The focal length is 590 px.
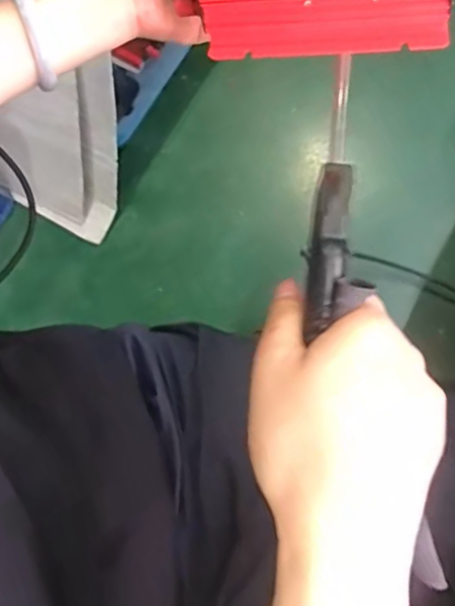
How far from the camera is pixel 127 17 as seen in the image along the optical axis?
0.396 metres

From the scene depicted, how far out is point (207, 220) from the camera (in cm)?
109.3

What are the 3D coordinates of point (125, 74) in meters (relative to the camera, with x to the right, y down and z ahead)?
(-0.182, -0.404, 1.007)

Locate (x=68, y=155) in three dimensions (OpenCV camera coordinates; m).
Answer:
(-0.262, -0.249, 0.983)

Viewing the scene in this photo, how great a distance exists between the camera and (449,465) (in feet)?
1.692

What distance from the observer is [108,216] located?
108.3 centimetres

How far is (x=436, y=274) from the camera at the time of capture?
3.327 feet

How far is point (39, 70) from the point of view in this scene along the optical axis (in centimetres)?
39.0

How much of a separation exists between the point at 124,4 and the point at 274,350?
0.909ft

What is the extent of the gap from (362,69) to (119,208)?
55.7cm

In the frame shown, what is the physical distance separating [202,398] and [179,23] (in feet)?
0.931

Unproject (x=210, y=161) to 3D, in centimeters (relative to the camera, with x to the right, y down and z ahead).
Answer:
(-3.3, -27.1, 110.0)

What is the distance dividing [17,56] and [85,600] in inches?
12.13

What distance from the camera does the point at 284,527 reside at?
242 millimetres

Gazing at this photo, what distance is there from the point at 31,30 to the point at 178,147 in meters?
0.751

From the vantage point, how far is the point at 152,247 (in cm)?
110.3

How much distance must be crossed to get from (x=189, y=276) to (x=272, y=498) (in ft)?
2.788

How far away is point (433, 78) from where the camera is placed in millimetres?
1093
